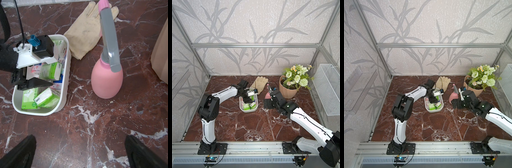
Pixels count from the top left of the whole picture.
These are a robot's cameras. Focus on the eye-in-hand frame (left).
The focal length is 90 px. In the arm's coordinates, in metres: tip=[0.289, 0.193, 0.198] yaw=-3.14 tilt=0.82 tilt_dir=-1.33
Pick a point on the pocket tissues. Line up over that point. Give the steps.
Pocket tissues: pixel (44, 99)
Going straight down, the gripper lands at: (97, 125)
Gap right in the picture: about -0.126 m
Gap up in the picture: about 0.062 m
Picture right, in the arm's axes = (cos(yaw), sin(yaw)) = (cos(-3.14), sin(-3.14)) = (-1.000, -0.002)
Picture up, in the arm's axes = (-sin(yaw), cos(yaw)) = (0.002, -1.000)
Move = gap right * picture right + gap up * picture up = -0.126 * (-1.000, -0.002) + 0.062 * (0.002, -1.000) = (0.126, -0.062) m
Goal = tip + move = (0.289, 0.193) + (0.126, -0.062) = (0.415, 0.131) m
Distance to move = sqrt(0.126^2 + (-0.062)^2) = 0.140 m
Lined up to begin with (within 0.02 m)? 0.140 >= 0.02, so no
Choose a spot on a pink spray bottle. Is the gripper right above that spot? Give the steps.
Pink spray bottle: pixel (106, 81)
Going straight down, the gripper lands at: (97, 125)
Gap right in the picture: about 0.032 m
Gap up in the picture: about 0.087 m
Picture right, in the arm's axes = (cos(yaw), sin(yaw)) = (cos(-3.14), sin(-3.14)) = (-1.000, -0.002)
Picture up, in the arm's axes = (-sin(yaw), cos(yaw)) = (0.002, -1.000)
Move = gap right * picture right + gap up * picture up = 0.032 * (-1.000, -0.002) + 0.087 * (0.002, -1.000) = (-0.032, -0.087) m
Goal = tip + move = (0.289, 0.193) + (-0.032, -0.087) = (0.257, 0.106) m
Distance to move = sqrt((-0.032)^2 + (-0.087)^2) = 0.093 m
Lined up (within 0.02 m)? 0.093 >= 0.02, so no
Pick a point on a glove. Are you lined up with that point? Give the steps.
Glove: pixel (84, 33)
Going straight down, the gripper lands at: (97, 125)
Gap right in the picture: about -0.036 m
Gap up in the picture: about 0.311 m
Picture right, in the arm's axes = (cos(yaw), sin(yaw)) = (cos(-3.14), sin(-3.14)) = (-1.000, -0.002)
Picture up, in the arm's axes = (-sin(yaw), cos(yaw)) = (0.002, -1.000)
Move = gap right * picture right + gap up * picture up = -0.036 * (-1.000, -0.002) + 0.311 * (0.002, -1.000) = (0.037, -0.311) m
Goal = tip + move = (0.289, 0.193) + (0.037, -0.311) = (0.326, -0.118) m
Distance to move = sqrt(0.037^2 + (-0.311)^2) = 0.313 m
Lined up (within 0.02 m)? 0.313 >= 0.02, so no
